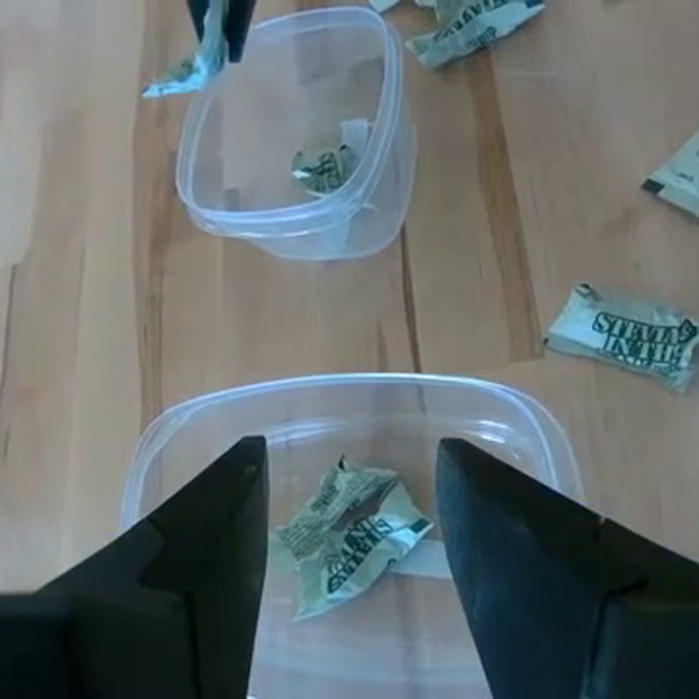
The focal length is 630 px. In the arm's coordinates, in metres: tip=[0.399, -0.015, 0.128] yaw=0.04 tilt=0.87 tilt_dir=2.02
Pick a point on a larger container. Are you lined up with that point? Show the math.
Larger container: pixel (383, 647)
Spot straight below the gripper: (482, 548)
Offset right in the image ~ -0.036 m
Offset up in the image ~ -0.030 m
Image right, in the arm's axes = (cos(yaw), sin(yaw)) = (cos(0.04), sin(0.04)) = (0.999, 0.040)
Image up, in the arm's axes = (-sin(yaw), cos(yaw)) = (-0.040, 0.999)
Move = offset right * image right + offset up * image up = -0.036 * (0.999, 0.040) + (-0.030) * (-0.040, 0.999) = (-0.035, -0.031) m
Target = tip + move = (0.399, -0.015) + (-0.035, -0.031) = (0.364, -0.046) m
Length of the move = sqrt((-0.035)**2 + (-0.031)**2) = 0.047 m
Lined up (within 0.02 m)? 0.047 >= 0.02, so no
